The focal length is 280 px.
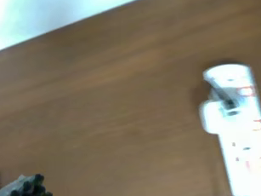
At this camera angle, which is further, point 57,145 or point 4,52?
point 4,52

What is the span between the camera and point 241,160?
0.392 m

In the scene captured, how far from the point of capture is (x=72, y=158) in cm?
53.6

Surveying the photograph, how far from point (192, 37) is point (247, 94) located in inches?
5.97

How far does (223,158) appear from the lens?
0.426 m

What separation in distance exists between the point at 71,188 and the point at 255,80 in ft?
1.227

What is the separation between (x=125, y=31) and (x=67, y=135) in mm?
228

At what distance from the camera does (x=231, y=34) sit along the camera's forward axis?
464mm

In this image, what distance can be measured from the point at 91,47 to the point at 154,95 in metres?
0.172

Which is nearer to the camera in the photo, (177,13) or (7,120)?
(177,13)

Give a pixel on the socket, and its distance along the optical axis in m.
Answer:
(243, 134), 0.395 m

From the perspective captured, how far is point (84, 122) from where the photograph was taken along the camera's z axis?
54.3cm

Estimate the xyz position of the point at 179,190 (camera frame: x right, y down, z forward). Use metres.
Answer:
(0.080, 0.149, 0.444)

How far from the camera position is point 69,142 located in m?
0.546

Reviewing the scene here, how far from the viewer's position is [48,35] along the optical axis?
2.053 ft

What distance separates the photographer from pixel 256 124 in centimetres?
39.1

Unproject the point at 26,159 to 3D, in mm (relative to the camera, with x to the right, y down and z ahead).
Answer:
(-195, 118, 576)

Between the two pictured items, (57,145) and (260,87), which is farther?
(57,145)
